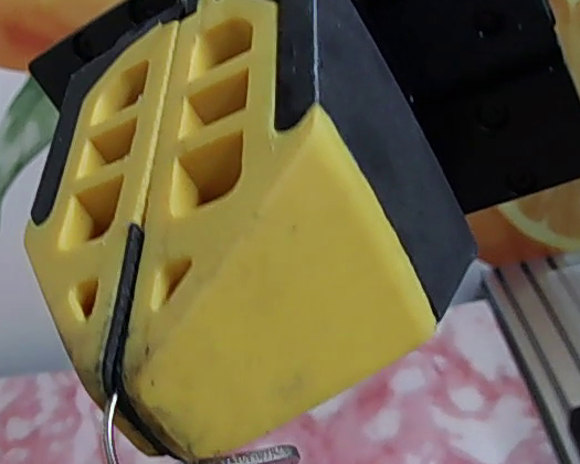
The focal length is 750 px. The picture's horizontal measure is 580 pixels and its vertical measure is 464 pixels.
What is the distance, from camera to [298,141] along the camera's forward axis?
0.083 metres

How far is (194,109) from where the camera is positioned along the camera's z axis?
10.1cm

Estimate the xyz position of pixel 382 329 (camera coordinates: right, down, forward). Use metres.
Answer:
(0.012, 0.012, 0.091)

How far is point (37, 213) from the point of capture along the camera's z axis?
0.352ft

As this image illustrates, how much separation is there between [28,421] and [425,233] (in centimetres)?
61.4

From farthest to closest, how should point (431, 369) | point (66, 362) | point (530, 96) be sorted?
point (66, 362)
point (431, 369)
point (530, 96)

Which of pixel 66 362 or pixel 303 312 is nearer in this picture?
pixel 303 312

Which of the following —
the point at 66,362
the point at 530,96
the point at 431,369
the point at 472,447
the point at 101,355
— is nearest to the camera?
the point at 101,355

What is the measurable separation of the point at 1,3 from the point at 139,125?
1.760ft

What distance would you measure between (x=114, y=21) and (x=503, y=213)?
0.618 m

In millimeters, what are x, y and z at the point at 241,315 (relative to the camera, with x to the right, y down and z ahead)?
(-5, 9, 82)

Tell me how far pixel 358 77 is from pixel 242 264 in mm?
34

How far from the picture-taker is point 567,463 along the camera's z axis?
0.512 meters

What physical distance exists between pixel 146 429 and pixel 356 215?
34 millimetres

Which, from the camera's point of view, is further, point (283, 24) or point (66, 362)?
point (66, 362)

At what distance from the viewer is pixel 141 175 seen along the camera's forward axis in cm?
9.6

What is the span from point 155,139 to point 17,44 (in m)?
0.545

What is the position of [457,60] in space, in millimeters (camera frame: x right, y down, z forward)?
(31, -31, 131)

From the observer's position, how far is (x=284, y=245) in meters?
0.082

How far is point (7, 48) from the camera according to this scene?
1.913 feet

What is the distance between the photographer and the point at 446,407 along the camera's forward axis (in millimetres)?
585

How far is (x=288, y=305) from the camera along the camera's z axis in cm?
8.4

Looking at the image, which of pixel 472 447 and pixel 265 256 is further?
pixel 472 447
